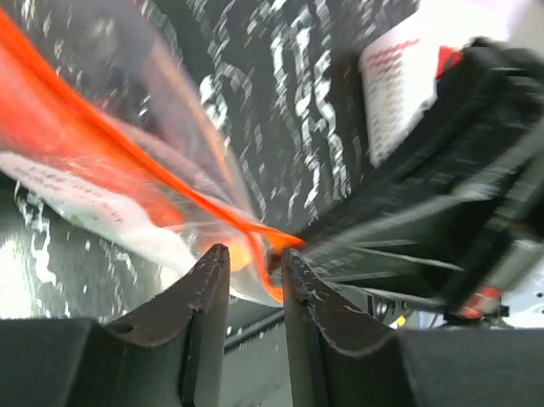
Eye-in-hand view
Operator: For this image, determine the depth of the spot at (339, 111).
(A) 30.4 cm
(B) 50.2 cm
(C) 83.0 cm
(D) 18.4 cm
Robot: B
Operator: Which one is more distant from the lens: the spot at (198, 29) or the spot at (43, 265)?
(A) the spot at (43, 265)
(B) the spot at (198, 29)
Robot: B
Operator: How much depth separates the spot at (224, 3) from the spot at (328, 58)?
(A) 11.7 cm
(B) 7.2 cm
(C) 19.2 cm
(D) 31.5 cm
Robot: A
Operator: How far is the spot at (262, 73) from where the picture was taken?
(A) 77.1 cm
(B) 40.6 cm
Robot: B
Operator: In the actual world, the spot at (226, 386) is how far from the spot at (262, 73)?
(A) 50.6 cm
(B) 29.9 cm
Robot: B
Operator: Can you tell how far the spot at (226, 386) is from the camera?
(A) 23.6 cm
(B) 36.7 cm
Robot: B
